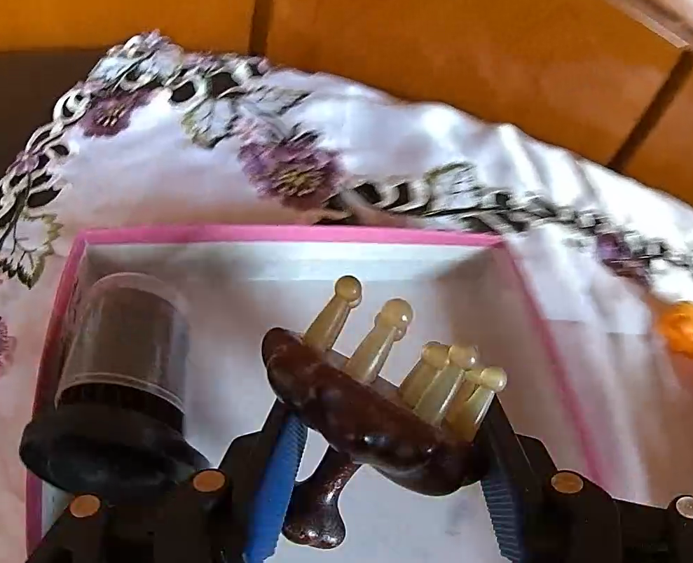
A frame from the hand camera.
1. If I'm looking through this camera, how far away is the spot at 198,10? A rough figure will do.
31 cm.
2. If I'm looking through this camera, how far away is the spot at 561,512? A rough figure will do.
6 cm.
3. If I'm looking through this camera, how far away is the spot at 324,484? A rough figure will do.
10 cm.
